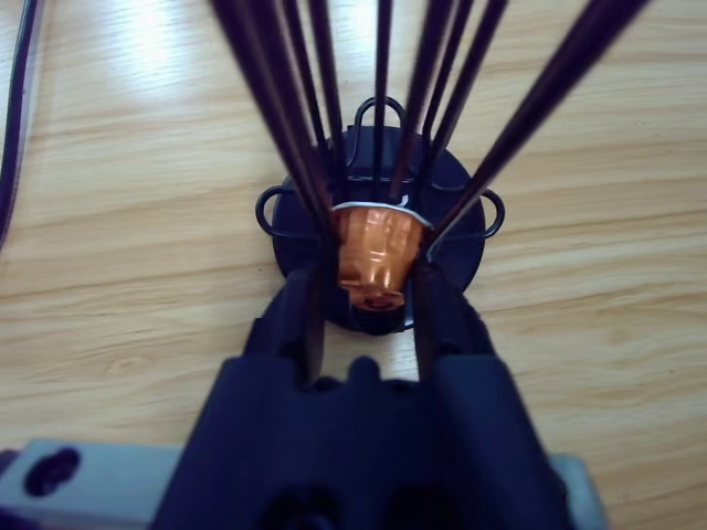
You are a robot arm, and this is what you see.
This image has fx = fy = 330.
* **the copper-orange capsule at 372,248 camera distance:** 10.3 centimetres
* **depth to pixel 688,279:** 17.6 centimetres
* **pixel 609,295 camera distance:** 17.5 centimetres
* **Euclidean the copper-orange capsule at 372,248–pixel 66,419:** 18.4 centimetres
